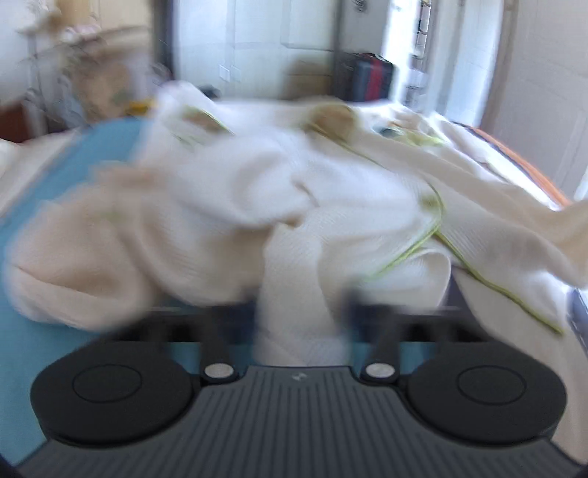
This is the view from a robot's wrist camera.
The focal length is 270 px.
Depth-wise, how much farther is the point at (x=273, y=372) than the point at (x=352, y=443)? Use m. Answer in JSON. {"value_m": 0.021}
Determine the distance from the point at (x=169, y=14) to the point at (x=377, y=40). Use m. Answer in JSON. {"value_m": 1.225}
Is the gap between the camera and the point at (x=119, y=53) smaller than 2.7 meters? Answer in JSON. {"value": true}
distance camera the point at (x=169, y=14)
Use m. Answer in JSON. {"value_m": 1.108}
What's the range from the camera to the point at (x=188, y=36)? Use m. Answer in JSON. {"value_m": 1.263}
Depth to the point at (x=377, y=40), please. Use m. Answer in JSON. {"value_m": 1.152}
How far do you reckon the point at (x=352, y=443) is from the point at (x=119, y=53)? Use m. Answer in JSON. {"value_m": 2.017}
